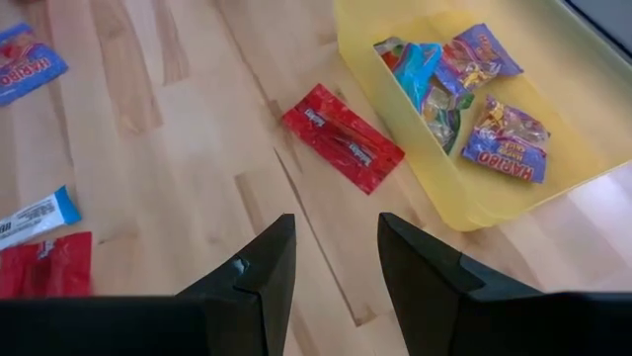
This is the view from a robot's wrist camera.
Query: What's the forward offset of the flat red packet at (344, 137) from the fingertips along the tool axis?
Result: 19.4 centimetres forward.
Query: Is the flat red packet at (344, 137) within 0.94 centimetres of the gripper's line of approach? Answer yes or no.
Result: No.
